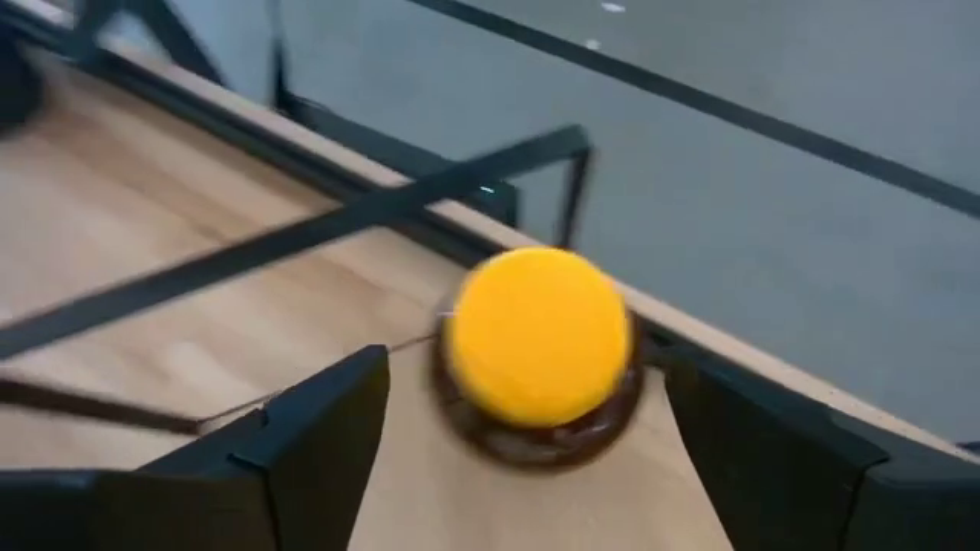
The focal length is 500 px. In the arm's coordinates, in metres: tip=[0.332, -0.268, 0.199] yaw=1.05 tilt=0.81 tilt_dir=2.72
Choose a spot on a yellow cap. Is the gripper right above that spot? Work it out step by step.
Yellow cap: pixel (535, 337)
Spot straight below the gripper: (535, 393)
Gap right in the image ≈ 0.000 m
Gap up in the image ≈ 0.015 m
Image right, in the arm's axes = (cos(yaw), sin(yaw)) = (cos(1.05), sin(1.05)) = (0.498, 0.867)
Image up, in the arm's axes = (-sin(yaw), cos(yaw)) = (-0.867, 0.498)
Move = gap right × image right + gap up × image up = 0.000 × (0.498, 0.867) + 0.015 × (-0.867, 0.498) = (-0.013, 0.007) m
New position = tip + move = (0.332, -0.268) + (-0.013, 0.007) = (0.319, -0.261) m
Length of the move = √((-0.013)² + 0.007²) = 0.015 m
Lined up (within 0.02 m)? 0.015 < 0.02, so yes
